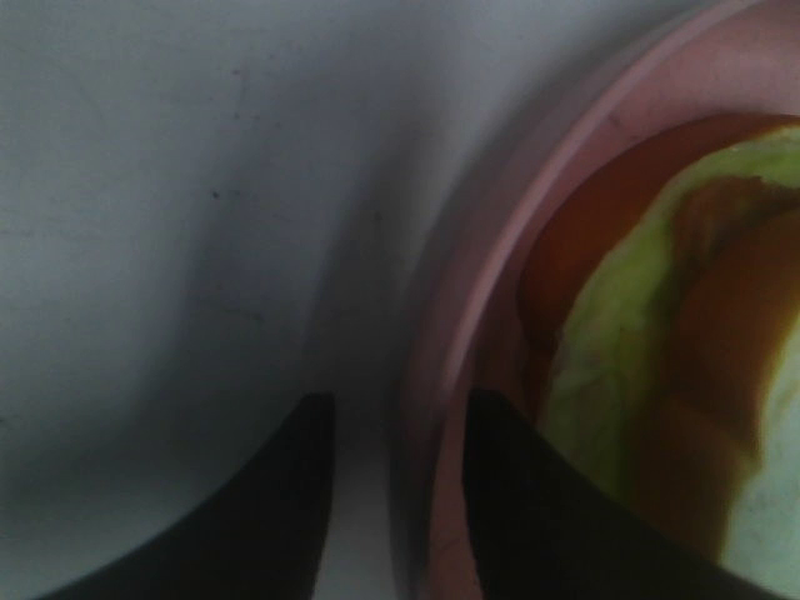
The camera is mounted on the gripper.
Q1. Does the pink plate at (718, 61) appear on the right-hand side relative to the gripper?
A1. Yes.

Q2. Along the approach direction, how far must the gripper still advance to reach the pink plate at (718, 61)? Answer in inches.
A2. 1.7

